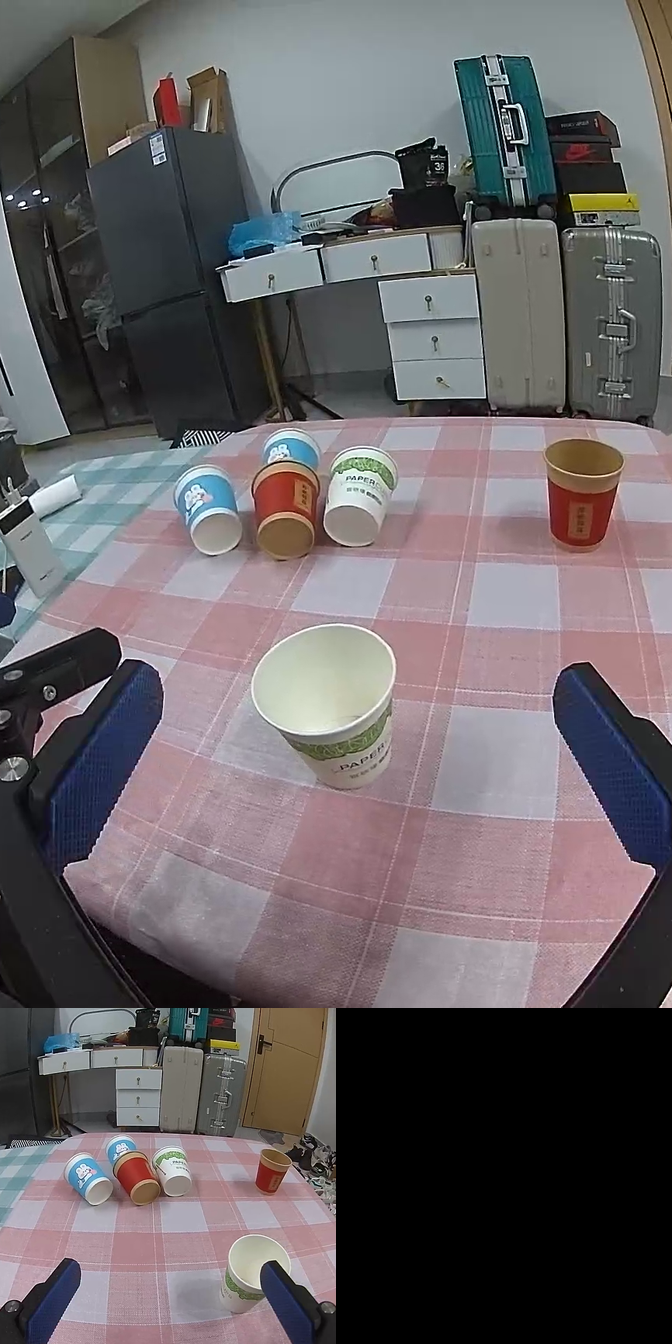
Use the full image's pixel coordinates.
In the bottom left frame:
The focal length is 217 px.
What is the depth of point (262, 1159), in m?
0.418
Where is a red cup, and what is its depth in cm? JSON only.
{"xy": [273, 1174], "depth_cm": 41.3}
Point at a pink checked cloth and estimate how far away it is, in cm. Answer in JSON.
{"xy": [140, 1241], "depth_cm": 32.6}
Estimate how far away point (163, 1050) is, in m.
1.354
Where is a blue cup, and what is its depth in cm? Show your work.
Location: (88, 1183)
Edge pixels: (76, 1191), (101, 1166)
Size in pixels = sqrt((101 - 76)^2 + (1191 - 1166)^2) = 35 px
Physical size ≈ 6.2 cm
Depth = focal length * physical size / size in pixels = 217 * 6.2 / 35 = 38.4 cm
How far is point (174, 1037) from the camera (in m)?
1.327
